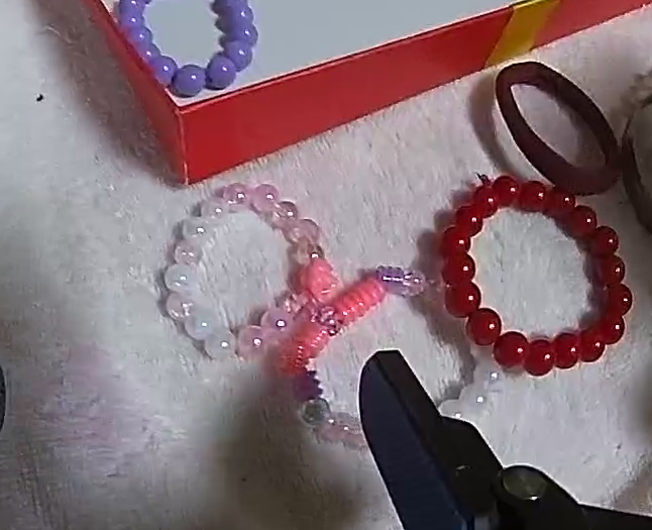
Operator: depth of the spot at pixel x=388, y=235
Use metres.
Robot: 0.174m
Operator: What's the depth to the spot at pixel x=237, y=44, in metres?
Robot: 0.186m
Operator: How far apart, point to point, are the spot at pixel x=457, y=14 and the spot at pixel x=237, y=44, in metres?
Robot: 0.087m
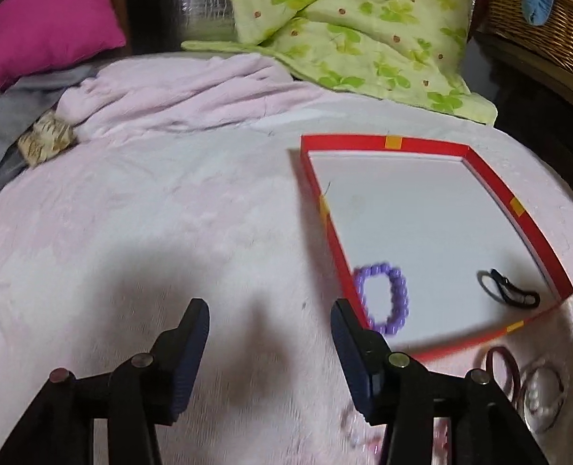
Operator: depth of the spot at pixel x=453, y=407
Use metres.
Robot: 0.064m
Operator: What's the depth to the spot at pixel x=72, y=96, in metres?
Robot: 0.392m
Operator: How far apart, point to point, are the spot at pixel x=461, y=194 and the spot at pixel x=433, y=75, in metres?
Robot: 0.536m
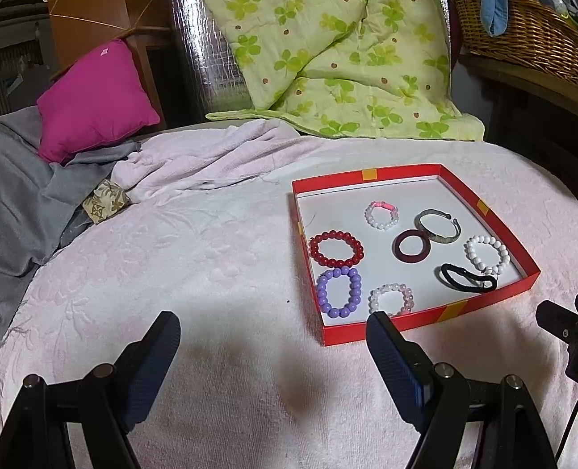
Operator: depth of the spot at pixel x=228, y=276
Use metres.
Robot: 0.318m
Operator: What's the depth to the spot at pixel x=433, y=280, in metres?
Robot: 0.264m
Operator: How far apart, point to point, are the spot at pixel x=228, y=276 and the spot at pixel x=131, y=441, in metres?
Robot: 0.217m
